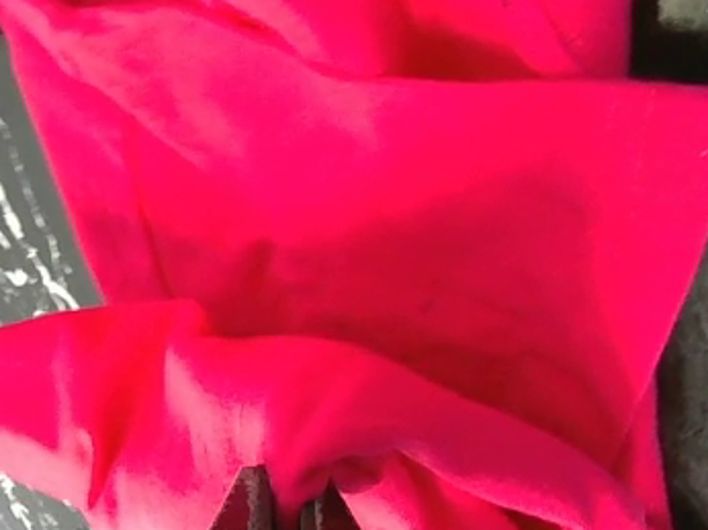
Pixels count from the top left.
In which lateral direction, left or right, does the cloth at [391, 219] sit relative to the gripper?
Right.
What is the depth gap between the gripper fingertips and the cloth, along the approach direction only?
8 cm.
